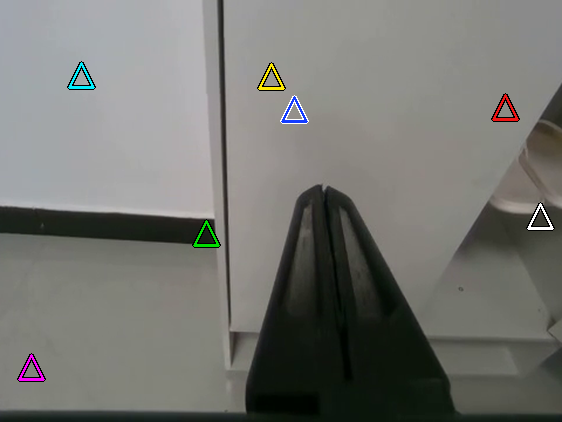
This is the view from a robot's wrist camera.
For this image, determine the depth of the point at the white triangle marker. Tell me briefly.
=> Approximately 0.638 meters.
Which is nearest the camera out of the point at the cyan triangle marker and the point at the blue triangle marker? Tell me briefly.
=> Closer: the point at the blue triangle marker
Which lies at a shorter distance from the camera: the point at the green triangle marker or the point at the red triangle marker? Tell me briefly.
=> Going with the point at the red triangle marker.
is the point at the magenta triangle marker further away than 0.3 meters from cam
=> yes
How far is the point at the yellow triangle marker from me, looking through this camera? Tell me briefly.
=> It's about 0.267 meters away.
